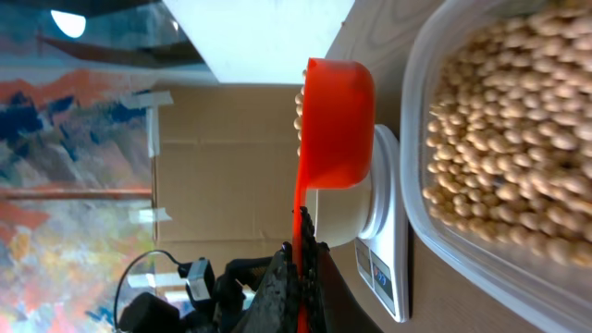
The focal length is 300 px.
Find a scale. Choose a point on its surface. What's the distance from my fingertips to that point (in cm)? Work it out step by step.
Where the fingertips would meet: at (292, 275), depth: about 9.5 cm
Scale: at (381, 240), depth: about 34.7 cm
Forward = object depth - fingertip depth = 34.7 - 9.5 = 25.2 cm
Right of the fingertips: about 10.3 cm
Down from the fingertips: about 5.3 cm
Distance = sqrt(forward^2 + right^2 + down^2) = sqrt(25.2^2 + 10.3^2 + 5.3^2) = 27.7 cm
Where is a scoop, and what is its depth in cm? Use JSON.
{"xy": [338, 105], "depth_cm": 10.8}
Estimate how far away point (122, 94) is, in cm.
117.2
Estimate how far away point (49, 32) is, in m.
1.156
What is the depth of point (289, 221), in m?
1.176
